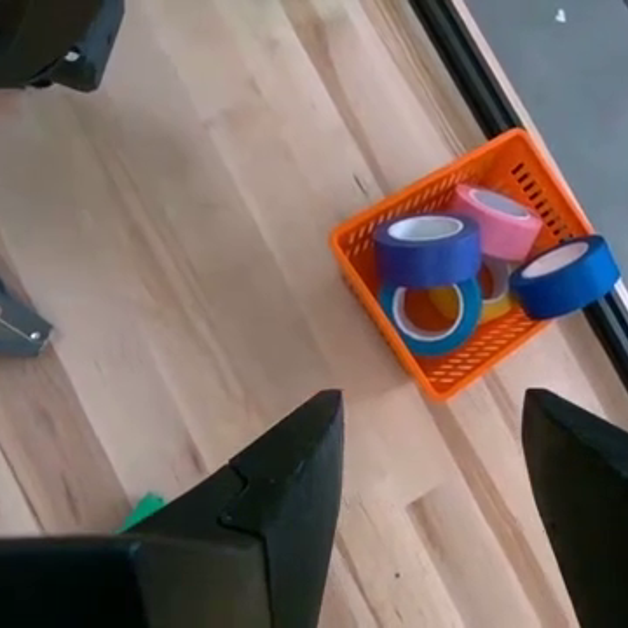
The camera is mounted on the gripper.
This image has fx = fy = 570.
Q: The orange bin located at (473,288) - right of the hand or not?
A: yes
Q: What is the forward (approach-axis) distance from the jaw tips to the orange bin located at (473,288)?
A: 0.219 m
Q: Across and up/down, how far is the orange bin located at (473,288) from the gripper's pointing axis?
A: right: 0.039 m, then down: 0.047 m
